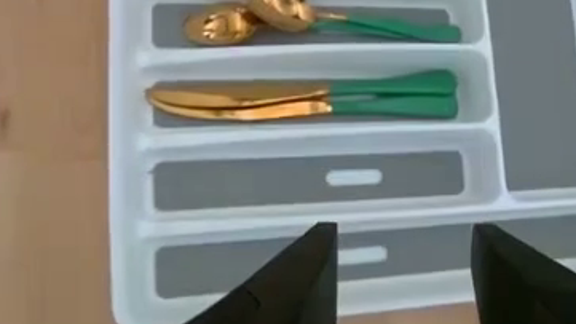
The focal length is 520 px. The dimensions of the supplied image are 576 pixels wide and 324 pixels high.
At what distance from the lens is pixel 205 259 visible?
0.370 meters

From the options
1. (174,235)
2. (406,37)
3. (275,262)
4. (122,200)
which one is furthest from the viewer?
(406,37)

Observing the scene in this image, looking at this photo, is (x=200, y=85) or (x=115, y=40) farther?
(x=200, y=85)

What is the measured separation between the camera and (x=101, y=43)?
390 mm

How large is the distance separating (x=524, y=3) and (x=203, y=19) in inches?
10.35

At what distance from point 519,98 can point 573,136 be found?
0.057 metres

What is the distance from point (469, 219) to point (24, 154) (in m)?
0.319

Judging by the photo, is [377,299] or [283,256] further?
[377,299]

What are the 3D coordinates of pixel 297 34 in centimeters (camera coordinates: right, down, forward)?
(0.8, -9.7, 39.3)

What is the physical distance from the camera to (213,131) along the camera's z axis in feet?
1.232

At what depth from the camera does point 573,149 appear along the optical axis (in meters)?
0.401

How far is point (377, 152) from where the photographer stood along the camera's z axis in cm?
38.9

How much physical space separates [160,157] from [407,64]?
7.53 inches

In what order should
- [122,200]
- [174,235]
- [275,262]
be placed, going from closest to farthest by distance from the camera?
[275,262] → [122,200] → [174,235]

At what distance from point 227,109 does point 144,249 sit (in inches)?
4.40

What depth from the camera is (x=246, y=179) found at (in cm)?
38.1

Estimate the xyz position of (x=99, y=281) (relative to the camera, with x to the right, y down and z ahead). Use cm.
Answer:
(-12.5, 8.1, 37.0)

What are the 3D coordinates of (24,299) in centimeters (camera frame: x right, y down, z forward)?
(-17.0, 9.0, 36.5)

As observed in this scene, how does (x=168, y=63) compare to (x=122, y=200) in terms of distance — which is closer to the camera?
(x=122, y=200)

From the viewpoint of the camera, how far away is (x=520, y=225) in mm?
391

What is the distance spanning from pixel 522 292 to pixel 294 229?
0.303 m

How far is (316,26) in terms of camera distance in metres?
0.392

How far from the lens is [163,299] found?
1.196 ft
